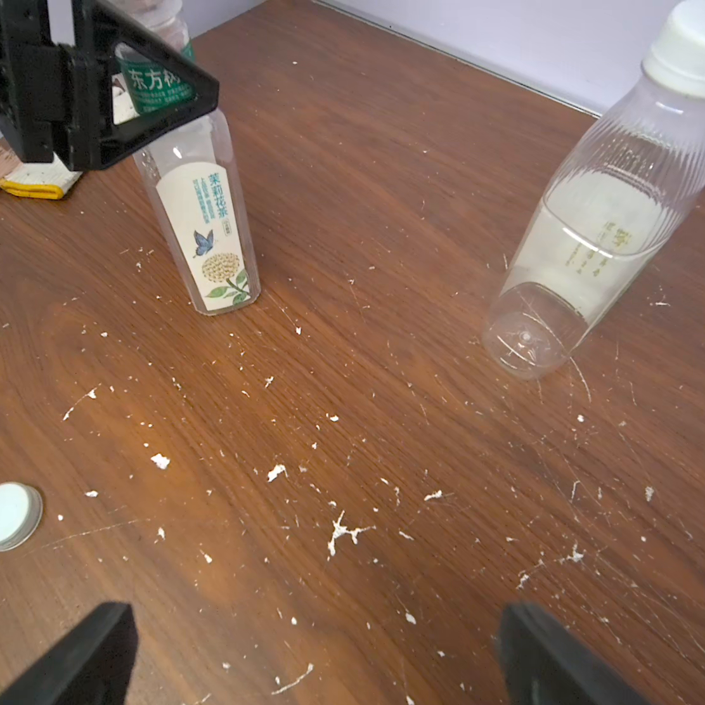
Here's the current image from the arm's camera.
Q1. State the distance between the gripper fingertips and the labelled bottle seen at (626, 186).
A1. 231 mm

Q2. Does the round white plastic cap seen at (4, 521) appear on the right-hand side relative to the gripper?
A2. No

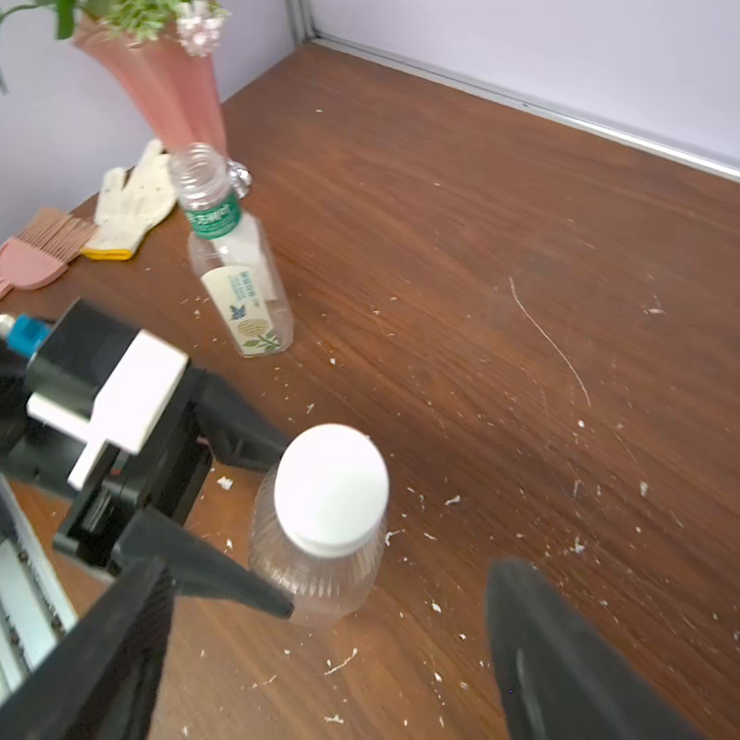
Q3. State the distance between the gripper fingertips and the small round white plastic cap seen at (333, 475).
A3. 65 mm

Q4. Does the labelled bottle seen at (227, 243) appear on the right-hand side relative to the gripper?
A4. No

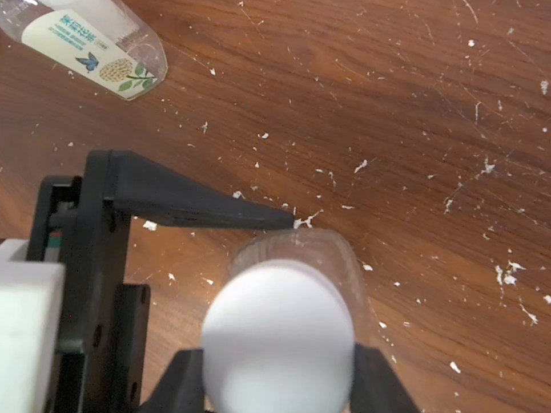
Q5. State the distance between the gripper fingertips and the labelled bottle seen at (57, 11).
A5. 258 mm

